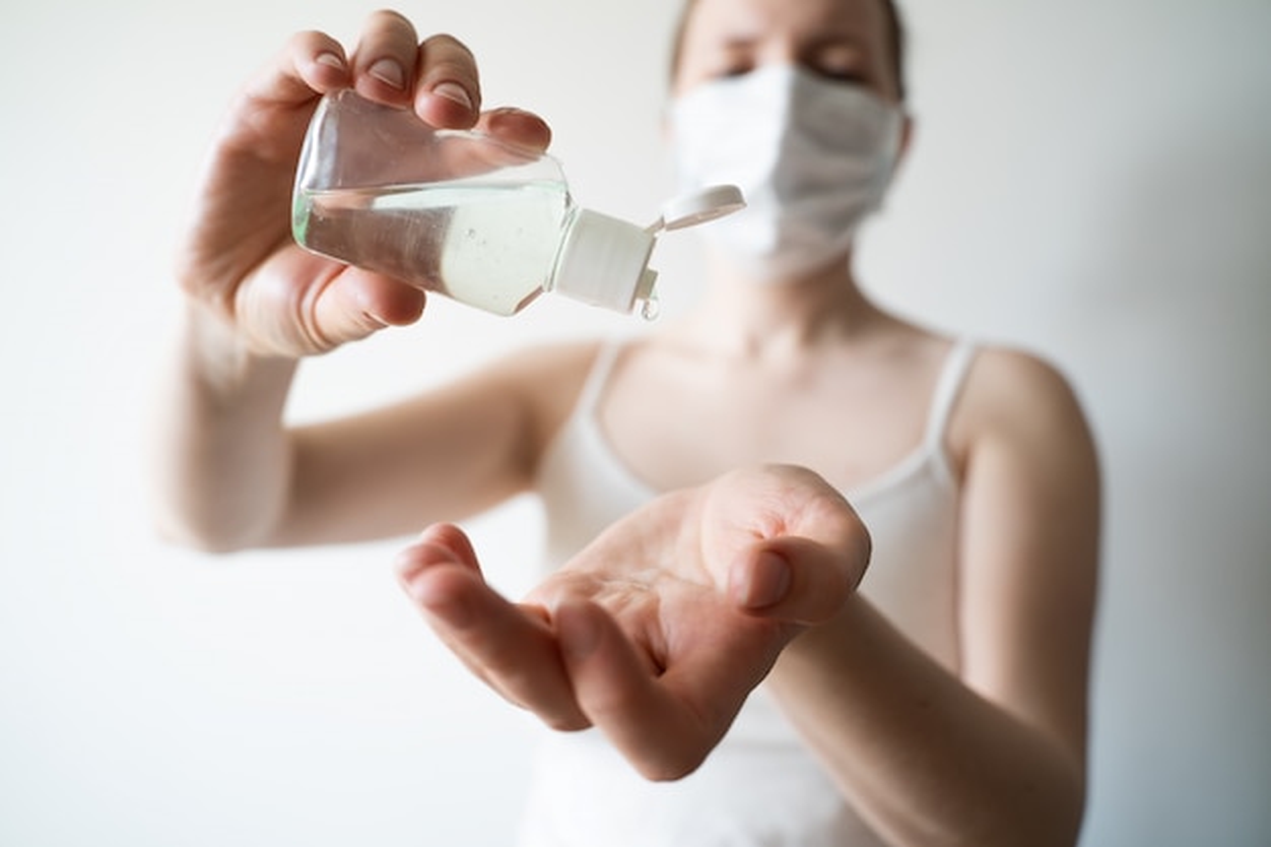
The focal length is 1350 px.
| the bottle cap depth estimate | 41 cm |
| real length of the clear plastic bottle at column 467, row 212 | 12 cm |
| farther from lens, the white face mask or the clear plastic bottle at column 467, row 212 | The white face mask |
